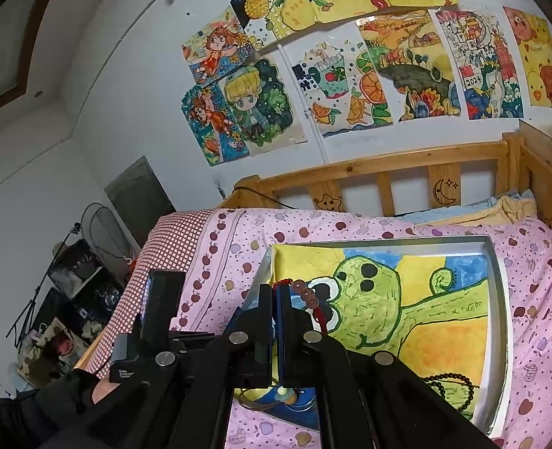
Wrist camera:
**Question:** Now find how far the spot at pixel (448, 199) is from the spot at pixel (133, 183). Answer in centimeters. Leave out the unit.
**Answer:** 181.8

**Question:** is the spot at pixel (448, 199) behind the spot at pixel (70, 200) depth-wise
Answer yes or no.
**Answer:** No.

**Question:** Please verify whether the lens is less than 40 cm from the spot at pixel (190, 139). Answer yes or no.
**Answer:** No.

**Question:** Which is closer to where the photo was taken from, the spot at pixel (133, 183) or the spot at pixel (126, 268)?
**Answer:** spot at pixel (133, 183)

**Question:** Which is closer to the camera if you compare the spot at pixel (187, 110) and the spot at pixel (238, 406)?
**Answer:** spot at pixel (238, 406)

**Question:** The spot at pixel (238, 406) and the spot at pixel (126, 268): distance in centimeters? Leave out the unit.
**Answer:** 210.7

